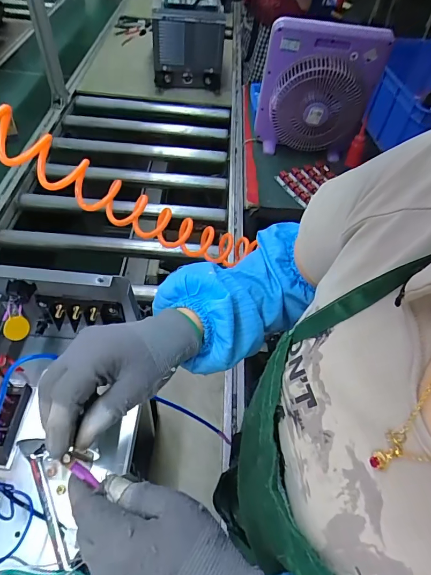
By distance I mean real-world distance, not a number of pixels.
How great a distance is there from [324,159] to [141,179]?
0.554 meters

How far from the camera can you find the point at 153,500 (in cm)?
25.4

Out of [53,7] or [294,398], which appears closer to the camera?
[294,398]

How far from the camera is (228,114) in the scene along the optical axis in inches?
55.33

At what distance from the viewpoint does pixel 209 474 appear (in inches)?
25.24

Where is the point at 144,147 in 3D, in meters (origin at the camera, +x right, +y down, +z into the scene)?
(-0.229, -0.451, 1.189)

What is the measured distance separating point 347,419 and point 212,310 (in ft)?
0.484

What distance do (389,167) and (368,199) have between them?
28 mm

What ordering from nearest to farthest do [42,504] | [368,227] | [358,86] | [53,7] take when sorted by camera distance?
[368,227] → [42,504] → [358,86] → [53,7]

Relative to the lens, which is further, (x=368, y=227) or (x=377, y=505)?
(x=368, y=227)

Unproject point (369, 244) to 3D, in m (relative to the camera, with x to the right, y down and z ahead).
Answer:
(0.109, -0.030, 0.261)

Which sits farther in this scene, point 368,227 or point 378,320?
point 368,227

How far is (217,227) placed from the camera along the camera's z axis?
3.411 ft

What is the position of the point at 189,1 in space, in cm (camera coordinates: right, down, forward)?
(-8.9, -97.9, 126.7)

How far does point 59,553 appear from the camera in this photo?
335mm

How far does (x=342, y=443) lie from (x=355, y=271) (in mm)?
115

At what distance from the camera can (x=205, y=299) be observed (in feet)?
1.136

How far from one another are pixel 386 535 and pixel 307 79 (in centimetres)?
102.0

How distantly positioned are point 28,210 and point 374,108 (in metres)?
1.091

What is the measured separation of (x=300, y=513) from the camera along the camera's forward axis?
23.9 centimetres

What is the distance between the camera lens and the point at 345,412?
0.235 metres

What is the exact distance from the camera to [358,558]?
0.678 feet

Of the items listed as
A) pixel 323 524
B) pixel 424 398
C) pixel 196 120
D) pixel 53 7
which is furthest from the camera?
pixel 53 7
